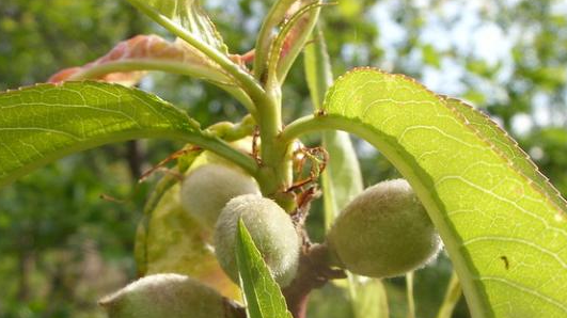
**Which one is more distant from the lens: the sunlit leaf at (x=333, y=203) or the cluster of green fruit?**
the sunlit leaf

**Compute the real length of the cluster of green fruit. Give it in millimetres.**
about 49 mm

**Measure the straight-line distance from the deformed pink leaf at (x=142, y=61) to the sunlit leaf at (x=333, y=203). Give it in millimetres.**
about 49 mm

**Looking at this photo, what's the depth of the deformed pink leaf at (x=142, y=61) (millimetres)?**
about 201 mm

